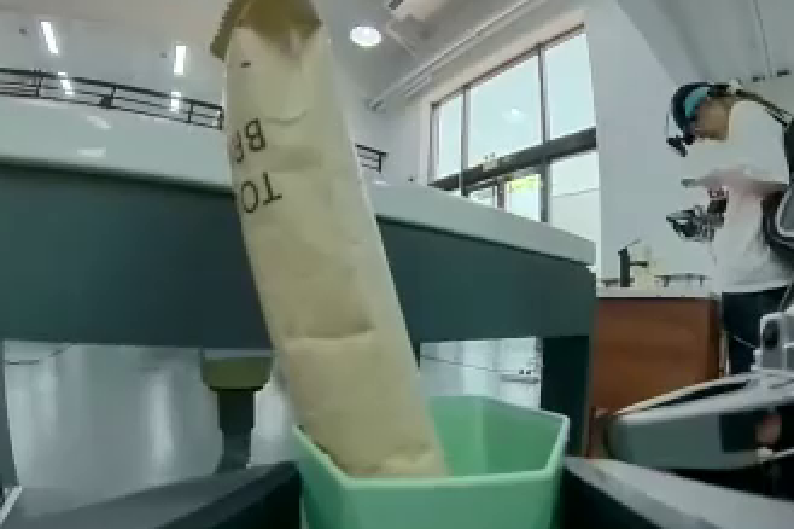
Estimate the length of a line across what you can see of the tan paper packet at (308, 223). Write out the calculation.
Actual span ≈ 3.5 cm
Edges: (244, 241), (370, 207)
Span in the image = √((370 - 244)² + (241 - 207)²) = 131 px
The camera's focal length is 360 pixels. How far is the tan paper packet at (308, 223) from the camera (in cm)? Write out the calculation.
Distance = focal length · actual span / span in the image = 360 · 3.5 / 131 = 9.6 cm
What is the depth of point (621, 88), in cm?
366.2
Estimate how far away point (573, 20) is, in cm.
430.6
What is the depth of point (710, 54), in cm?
240.7
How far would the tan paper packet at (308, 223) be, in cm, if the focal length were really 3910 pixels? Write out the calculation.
Distance = focal length · actual span / span in the image = 3910 · 3.5 / 131 = 104.5 cm
